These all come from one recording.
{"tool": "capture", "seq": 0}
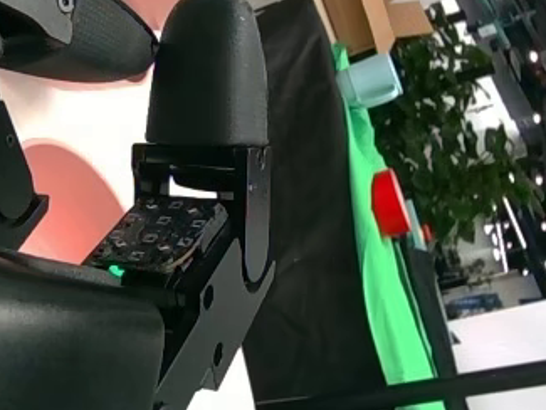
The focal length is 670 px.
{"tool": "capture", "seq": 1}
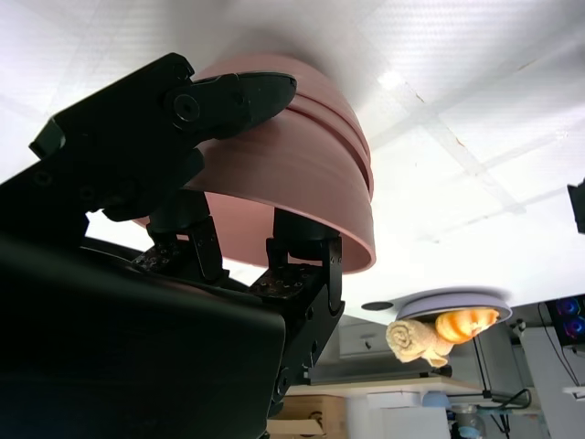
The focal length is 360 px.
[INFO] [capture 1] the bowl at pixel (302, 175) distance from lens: 0.4 ft.
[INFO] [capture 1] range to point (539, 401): 7.3 ft.
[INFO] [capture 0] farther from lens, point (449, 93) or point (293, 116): Point (449, 93).
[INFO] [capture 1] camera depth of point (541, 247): 1.4 ft.
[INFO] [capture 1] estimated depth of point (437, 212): 1.2 ft.
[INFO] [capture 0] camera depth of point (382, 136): 12.9 ft.
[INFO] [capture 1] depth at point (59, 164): 0.2 ft.
